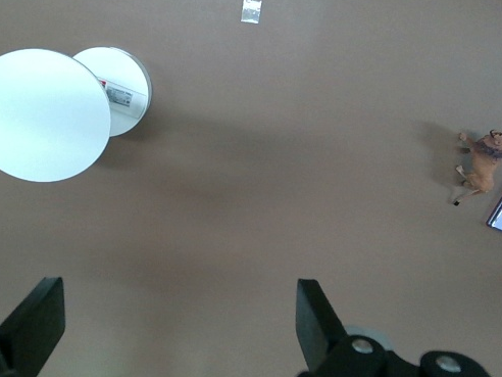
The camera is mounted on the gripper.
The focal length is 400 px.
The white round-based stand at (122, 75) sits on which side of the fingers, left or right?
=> left
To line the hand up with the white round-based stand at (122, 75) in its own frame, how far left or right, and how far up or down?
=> left 3.9 in, up 4.4 in
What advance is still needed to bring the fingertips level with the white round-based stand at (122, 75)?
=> 14.1 in
